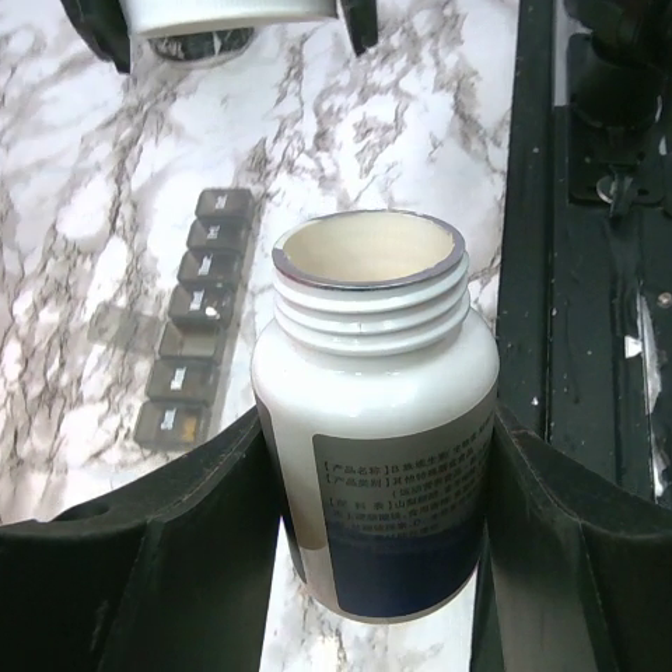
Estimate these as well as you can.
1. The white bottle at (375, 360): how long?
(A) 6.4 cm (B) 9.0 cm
(B) 9.0 cm
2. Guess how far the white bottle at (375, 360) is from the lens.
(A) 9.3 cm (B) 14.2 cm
(A) 9.3 cm
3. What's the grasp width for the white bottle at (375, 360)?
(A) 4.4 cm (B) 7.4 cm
(A) 4.4 cm
